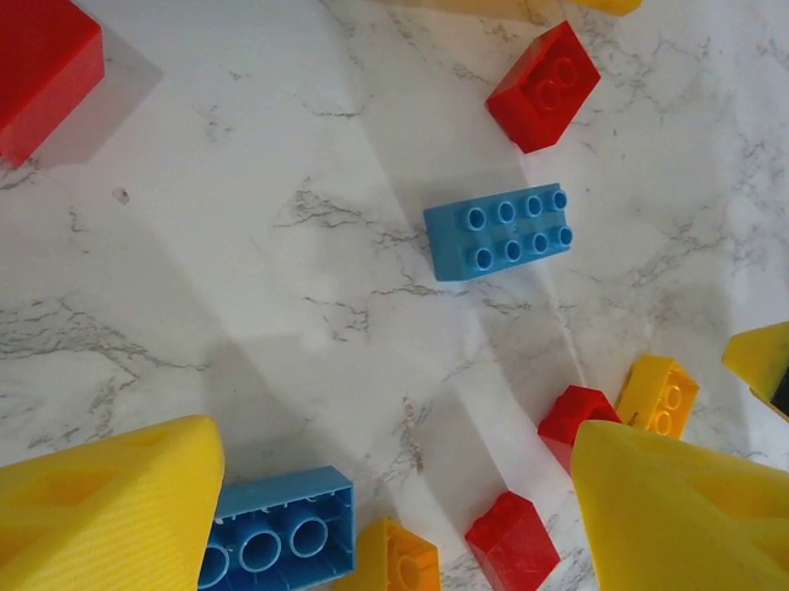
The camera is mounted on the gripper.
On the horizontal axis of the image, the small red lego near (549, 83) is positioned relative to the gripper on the right.
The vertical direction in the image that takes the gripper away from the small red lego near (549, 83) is down.
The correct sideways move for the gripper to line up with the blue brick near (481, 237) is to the right.
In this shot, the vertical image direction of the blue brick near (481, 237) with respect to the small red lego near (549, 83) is down.
